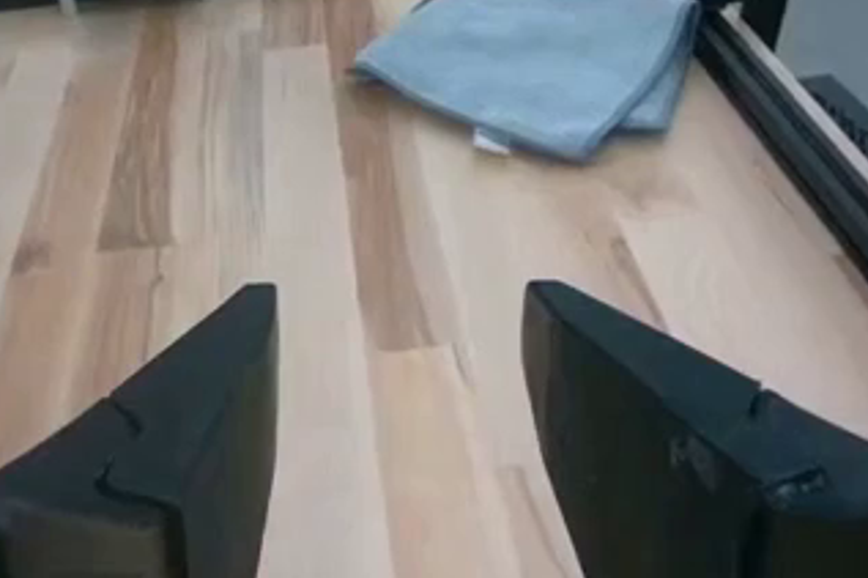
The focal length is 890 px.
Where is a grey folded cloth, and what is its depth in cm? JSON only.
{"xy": [532, 61], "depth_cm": 53.6}
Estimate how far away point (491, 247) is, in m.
0.435
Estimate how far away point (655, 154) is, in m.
0.478
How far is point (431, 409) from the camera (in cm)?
36.4
